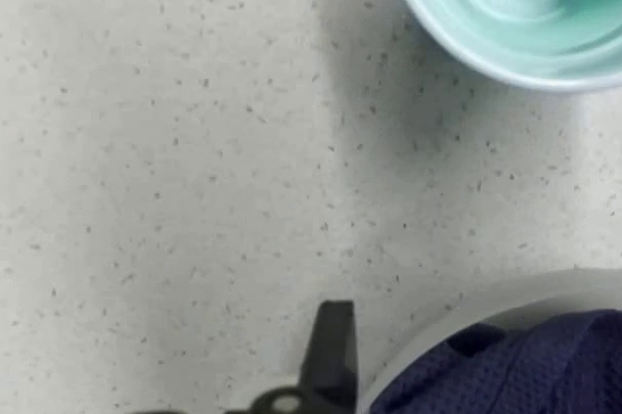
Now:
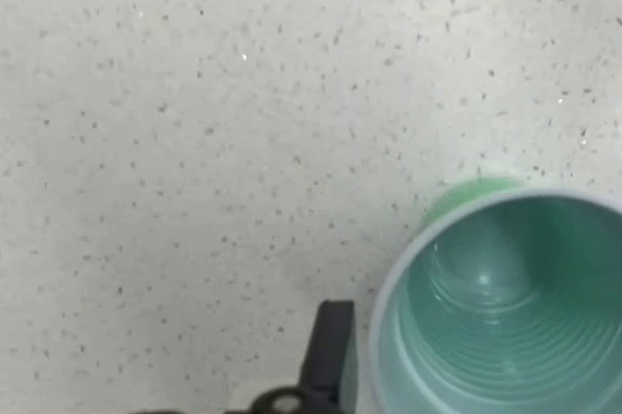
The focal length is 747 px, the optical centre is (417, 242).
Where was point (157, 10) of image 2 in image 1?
out of view
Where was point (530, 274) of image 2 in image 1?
out of view
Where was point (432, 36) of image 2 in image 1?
out of view
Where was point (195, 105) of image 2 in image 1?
out of view
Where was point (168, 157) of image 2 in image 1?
out of view
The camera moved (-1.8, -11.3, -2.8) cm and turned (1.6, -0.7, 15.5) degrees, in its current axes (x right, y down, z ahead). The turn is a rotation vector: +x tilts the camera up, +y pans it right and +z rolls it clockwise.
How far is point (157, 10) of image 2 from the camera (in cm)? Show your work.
In image 1: out of view, so can't triangulate
Depth by eye: about 29.0 cm
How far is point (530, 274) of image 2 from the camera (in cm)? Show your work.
In image 1: out of view, so can't triangulate
Depth by eye: about 31.6 cm
